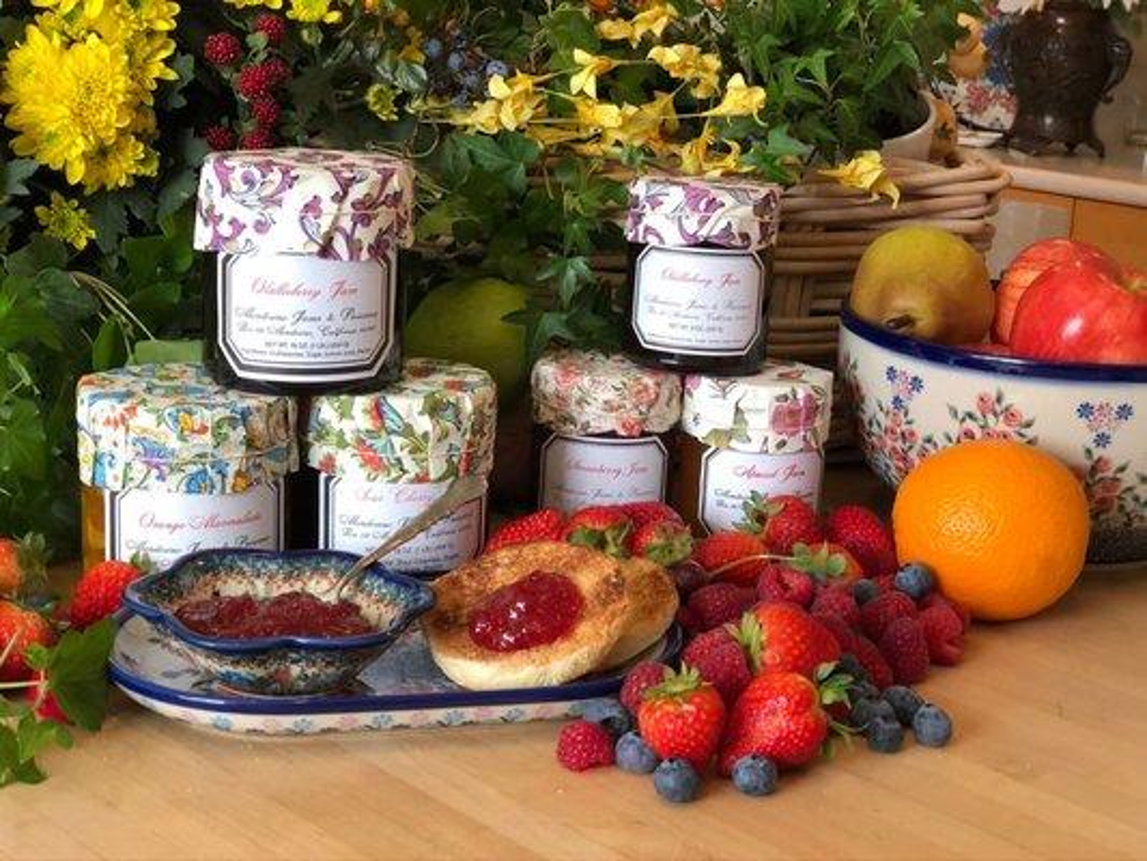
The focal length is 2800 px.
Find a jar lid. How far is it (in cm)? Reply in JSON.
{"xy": [179, 431], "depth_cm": 120.4}
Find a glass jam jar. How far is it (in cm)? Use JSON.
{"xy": [304, 267], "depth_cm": 122.9}
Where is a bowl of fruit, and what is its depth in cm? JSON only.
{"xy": [1008, 375], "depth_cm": 133.6}
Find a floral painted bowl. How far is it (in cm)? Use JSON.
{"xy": [270, 582], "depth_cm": 117.0}
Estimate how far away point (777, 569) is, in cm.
123.8
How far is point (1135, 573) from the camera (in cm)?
139.7
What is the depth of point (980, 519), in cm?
126.6
